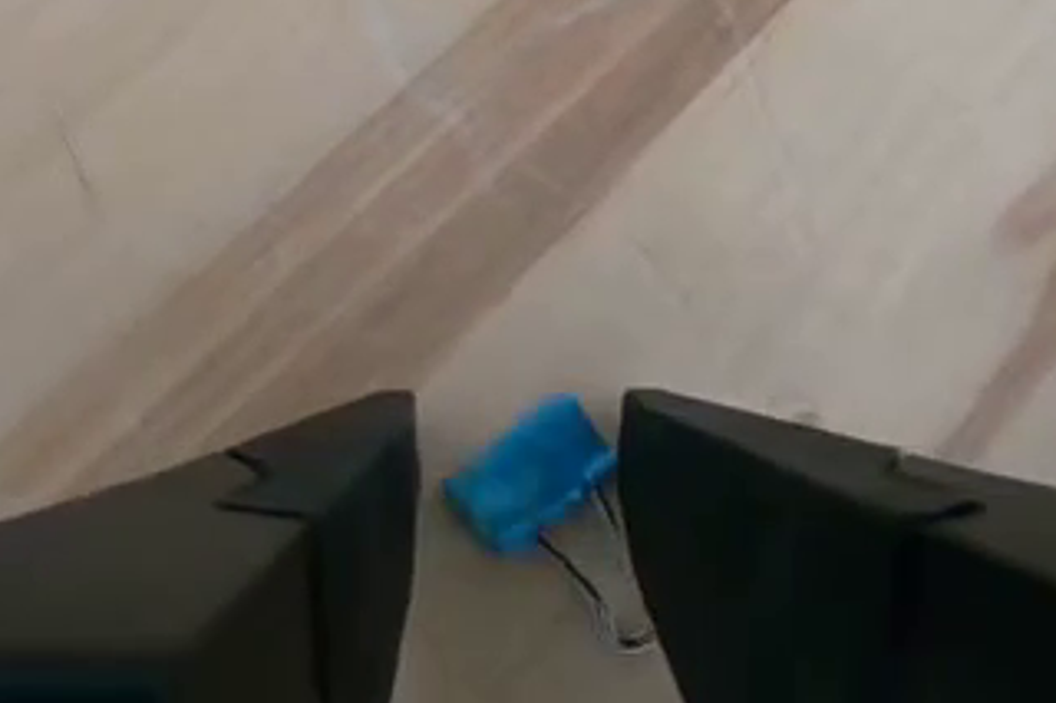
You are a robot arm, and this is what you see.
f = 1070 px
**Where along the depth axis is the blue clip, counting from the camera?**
About 10.0 cm from the camera.

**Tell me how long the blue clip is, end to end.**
1.5 cm, roughly.

